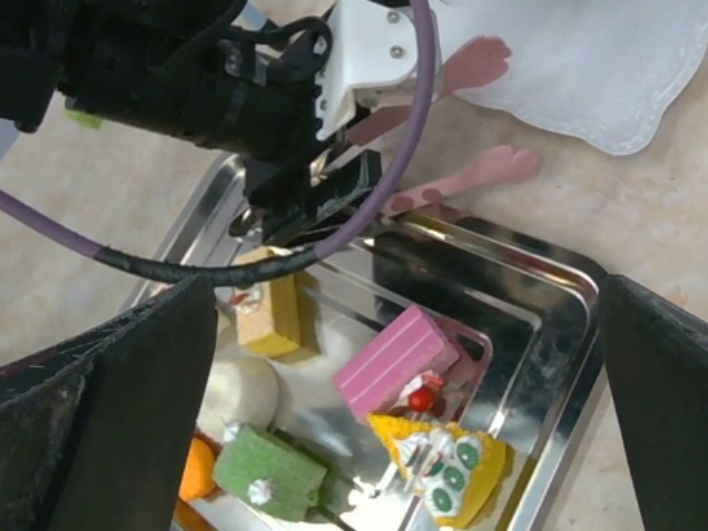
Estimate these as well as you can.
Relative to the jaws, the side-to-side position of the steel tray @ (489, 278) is 4.3 centimetres right.
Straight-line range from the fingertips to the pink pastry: 23.3 centimetres.
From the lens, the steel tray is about 40.3 centimetres away.
